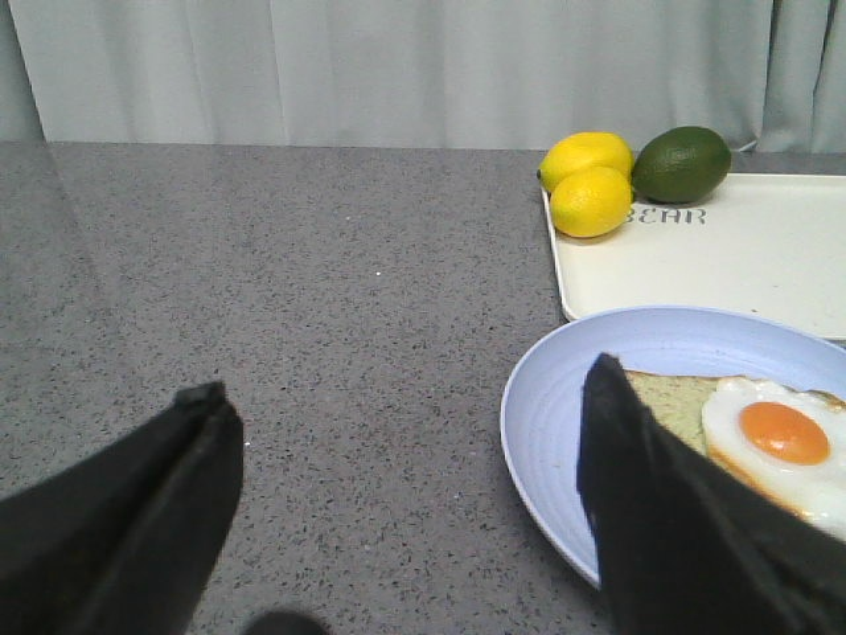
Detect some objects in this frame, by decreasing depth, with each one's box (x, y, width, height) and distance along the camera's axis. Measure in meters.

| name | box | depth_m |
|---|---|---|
| yellow lemon | [538, 131, 96, 62] | 0.577 |
| white cutting board | [543, 173, 303, 168] | 0.538 |
| yellow lemon | [550, 167, 82, 71] | 0.524 |
| light blue plate | [501, 306, 345, 281] | 0.370 |
| bread slice | [625, 369, 94, 86] | 0.349 |
| fried egg | [702, 377, 144, 163] | 0.307 |

